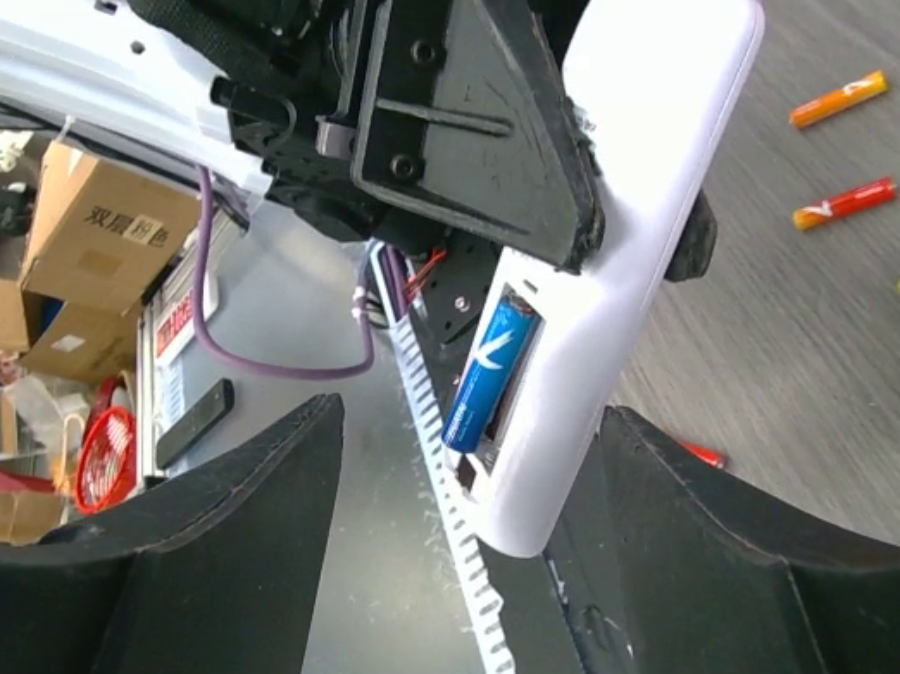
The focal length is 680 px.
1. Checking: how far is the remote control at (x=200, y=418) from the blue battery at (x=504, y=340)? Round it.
62 cm.
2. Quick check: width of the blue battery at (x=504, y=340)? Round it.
1 cm.
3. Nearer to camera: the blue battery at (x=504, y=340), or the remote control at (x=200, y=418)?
The blue battery.
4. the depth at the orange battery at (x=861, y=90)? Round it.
31 cm.
